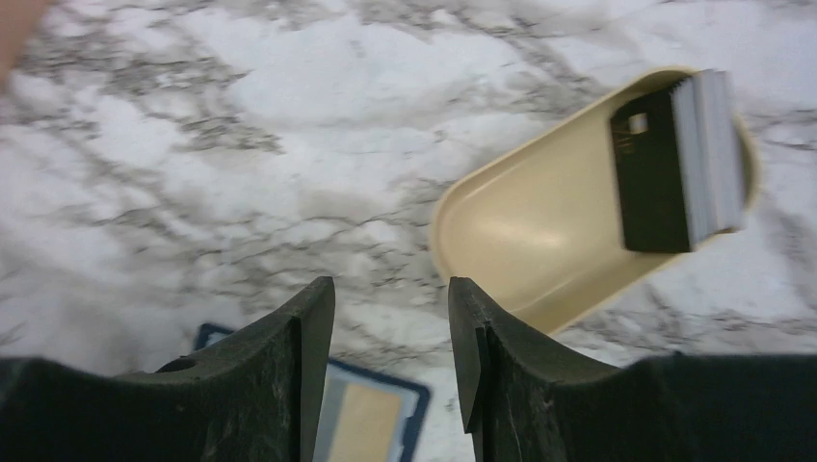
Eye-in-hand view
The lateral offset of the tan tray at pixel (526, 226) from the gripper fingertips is 84mm right.
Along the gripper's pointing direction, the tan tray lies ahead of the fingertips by 97mm.
